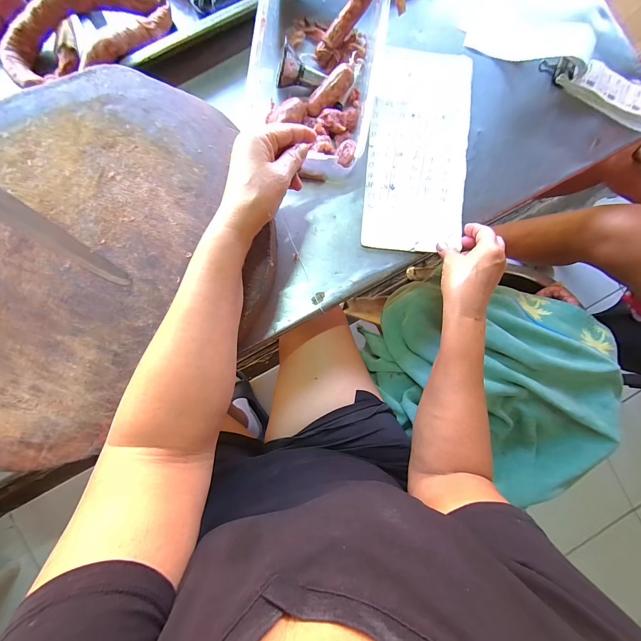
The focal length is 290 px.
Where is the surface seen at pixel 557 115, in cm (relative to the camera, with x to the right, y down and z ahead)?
(37.6, -32.4, 46.4)

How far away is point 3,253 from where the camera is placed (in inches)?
12.27

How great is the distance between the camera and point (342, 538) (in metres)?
0.209

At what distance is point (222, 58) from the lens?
1.465 feet

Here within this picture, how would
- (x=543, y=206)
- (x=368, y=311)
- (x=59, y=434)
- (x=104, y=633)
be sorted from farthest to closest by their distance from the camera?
(x=543, y=206)
(x=368, y=311)
(x=59, y=434)
(x=104, y=633)

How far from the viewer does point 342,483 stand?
279 mm

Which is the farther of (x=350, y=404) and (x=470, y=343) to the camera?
(x=350, y=404)

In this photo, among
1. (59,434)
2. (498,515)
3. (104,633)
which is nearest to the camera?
(104,633)

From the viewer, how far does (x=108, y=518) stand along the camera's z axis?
8.03 inches

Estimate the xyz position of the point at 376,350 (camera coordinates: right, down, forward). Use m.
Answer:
(0.110, 0.060, 0.575)

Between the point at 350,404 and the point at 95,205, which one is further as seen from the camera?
the point at 350,404

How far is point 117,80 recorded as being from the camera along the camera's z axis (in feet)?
1.098

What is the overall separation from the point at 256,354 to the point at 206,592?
2.989 ft

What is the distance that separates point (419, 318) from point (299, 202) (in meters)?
0.291

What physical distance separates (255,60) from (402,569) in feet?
1.712

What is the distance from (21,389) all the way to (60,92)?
0.327 metres

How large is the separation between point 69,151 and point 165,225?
0.129m

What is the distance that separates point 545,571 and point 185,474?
10.58 inches

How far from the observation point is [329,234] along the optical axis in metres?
0.445

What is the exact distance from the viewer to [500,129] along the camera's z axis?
45.2 cm

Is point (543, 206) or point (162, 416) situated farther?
point (543, 206)

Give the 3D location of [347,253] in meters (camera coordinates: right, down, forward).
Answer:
(0.041, -0.102, 0.445)

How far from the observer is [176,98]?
1.114 ft
